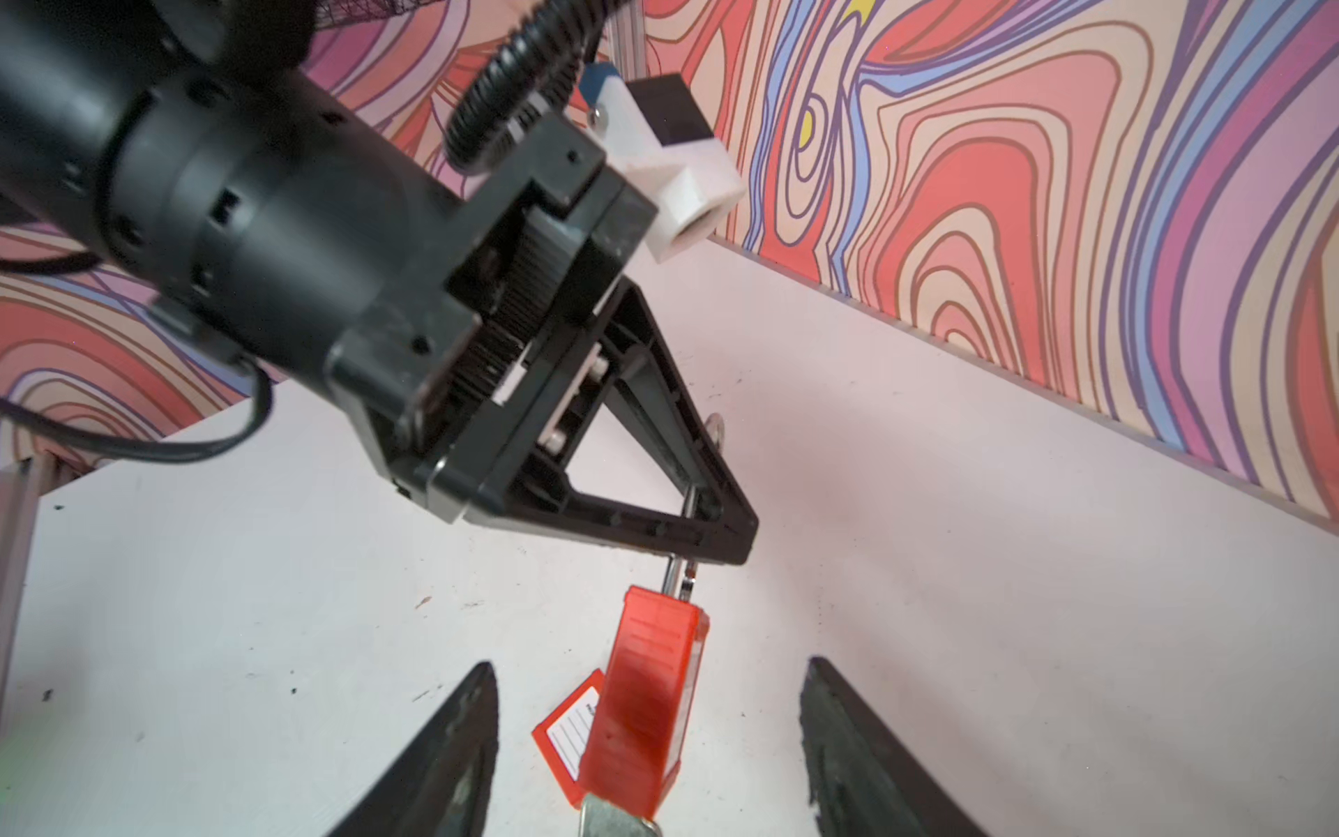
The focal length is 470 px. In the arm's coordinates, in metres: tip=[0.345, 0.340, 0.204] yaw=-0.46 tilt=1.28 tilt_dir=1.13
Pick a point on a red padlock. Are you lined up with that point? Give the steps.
Red padlock: at (653, 710)
Going straight down, the gripper lands at: (645, 725)
Error right in the picture: about 0.002 m
Error up in the picture: about 0.003 m
Picture right, in the arm's axes = (cos(yaw), sin(yaw)) = (cos(-0.46), sin(-0.46)) = (0.896, -0.444)
Picture up, in the arm's axes = (-sin(yaw), cos(yaw)) = (0.444, 0.896)
Move = error right * picture right + error up * picture up = 0.002 * (0.896, -0.444) + 0.003 * (0.444, 0.896) = (0.003, 0.002) m
Goal = tip + move = (0.345, 0.340) + (0.003, 0.002) = (0.348, 0.342) m
Length of the move = sqrt(0.003^2 + 0.002^2) = 0.004 m
Lined up (within 0.02 m)? 0.004 < 0.02, so yes
